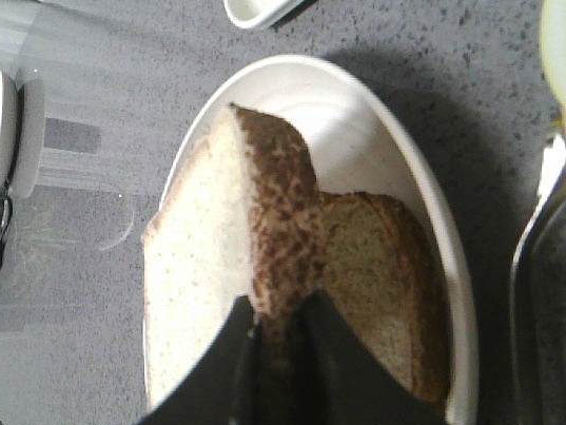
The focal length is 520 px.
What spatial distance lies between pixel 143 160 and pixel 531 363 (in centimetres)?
30.1

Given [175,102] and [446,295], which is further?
[175,102]

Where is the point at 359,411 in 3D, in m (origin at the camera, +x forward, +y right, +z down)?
(0.070, 0.010, 0.026)

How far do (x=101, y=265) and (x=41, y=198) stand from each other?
0.925 ft

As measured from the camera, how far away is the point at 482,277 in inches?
5.83

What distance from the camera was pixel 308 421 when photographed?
0.275ft

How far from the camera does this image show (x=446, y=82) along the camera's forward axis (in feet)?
0.540

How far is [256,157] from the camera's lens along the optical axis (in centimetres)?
10.6

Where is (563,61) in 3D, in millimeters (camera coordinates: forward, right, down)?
(117, 63, -34)

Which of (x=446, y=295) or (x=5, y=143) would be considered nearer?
(x=446, y=295)

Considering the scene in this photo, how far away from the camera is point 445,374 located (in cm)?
13.9

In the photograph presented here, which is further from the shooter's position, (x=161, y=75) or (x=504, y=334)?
(x=161, y=75)

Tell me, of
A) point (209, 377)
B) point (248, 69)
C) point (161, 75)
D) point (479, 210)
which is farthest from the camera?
point (161, 75)

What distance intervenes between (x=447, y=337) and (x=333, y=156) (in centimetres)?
8.4

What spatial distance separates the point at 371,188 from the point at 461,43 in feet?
0.179

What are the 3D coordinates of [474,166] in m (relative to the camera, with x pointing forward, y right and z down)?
(0.153, 0.056, -0.014)

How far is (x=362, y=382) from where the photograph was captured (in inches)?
3.07

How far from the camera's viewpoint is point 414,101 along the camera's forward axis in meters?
0.174

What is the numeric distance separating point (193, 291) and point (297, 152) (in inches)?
3.13

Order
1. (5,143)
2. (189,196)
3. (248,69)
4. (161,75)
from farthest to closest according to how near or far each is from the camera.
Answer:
(5,143)
(161,75)
(248,69)
(189,196)

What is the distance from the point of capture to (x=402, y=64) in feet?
0.592

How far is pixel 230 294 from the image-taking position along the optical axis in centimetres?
13.9

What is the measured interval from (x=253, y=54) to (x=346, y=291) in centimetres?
15.1
